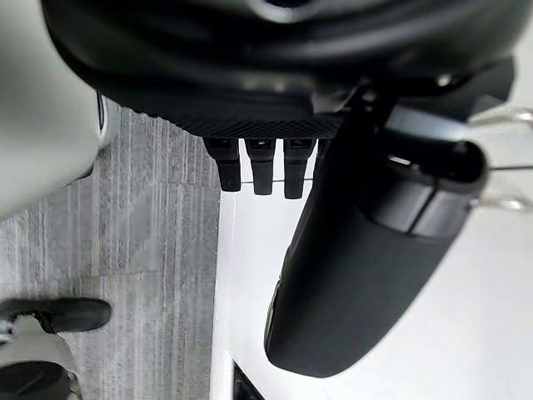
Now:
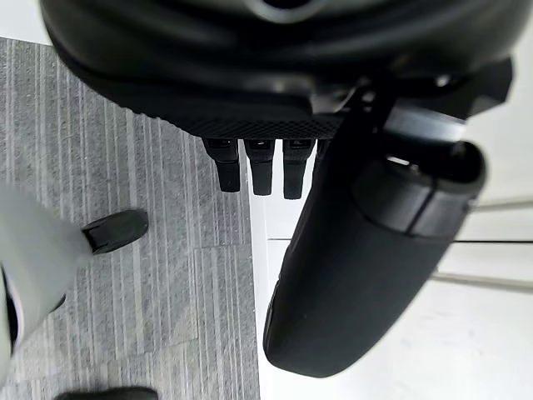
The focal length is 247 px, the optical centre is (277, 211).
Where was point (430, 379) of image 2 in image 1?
hidden
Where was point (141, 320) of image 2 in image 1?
[98, 243]
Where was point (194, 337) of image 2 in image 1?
[152, 269]
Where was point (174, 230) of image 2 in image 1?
[139, 158]
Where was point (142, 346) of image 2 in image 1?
[97, 268]
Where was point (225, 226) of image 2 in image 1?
[195, 164]
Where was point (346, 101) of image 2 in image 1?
on the gripper
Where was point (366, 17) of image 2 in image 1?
on the gripper
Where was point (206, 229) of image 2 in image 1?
[175, 164]
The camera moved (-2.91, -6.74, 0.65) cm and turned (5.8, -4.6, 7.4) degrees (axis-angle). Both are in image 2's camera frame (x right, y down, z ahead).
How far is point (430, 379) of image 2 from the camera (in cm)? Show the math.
Same point in image 1: hidden, so can't triangulate
Depth ≈ 26.1 cm
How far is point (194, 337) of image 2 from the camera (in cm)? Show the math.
Same point in image 1: (152, 269)
Lens distortion: small
Without the rotation = (152, 269) rotated by (-5.8, 4.6, -7.4) degrees = (182, 308)
Parallax in y = 308 − 337 = -29 px
Pixels from centre = 308 − 211 = 97 px
Depth = (focal length × move down − pixels from centre × move ahead) ÷ parallax = (247 × (-6.74) − 97 × 0.65) ÷ (-29) = (-1664.78 − 63.05) ÷ (-29) = -1727.83 ÷ (-29) = 59.6 cm
